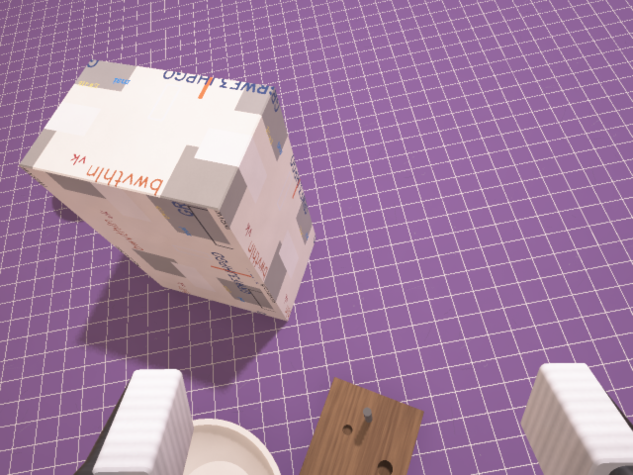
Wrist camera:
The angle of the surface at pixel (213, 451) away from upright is 43°.
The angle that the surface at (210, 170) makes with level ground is 0°.
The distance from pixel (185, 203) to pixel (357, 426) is 198 millimetres.
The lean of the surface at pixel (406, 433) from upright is 90°.
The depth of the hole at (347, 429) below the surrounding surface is 6 millimetres.
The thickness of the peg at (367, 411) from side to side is 5 millimetres.
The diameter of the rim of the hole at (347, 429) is 7 millimetres.
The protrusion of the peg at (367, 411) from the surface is 44 millimetres.
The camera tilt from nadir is 27°.
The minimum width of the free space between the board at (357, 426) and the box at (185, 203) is 59 millimetres.
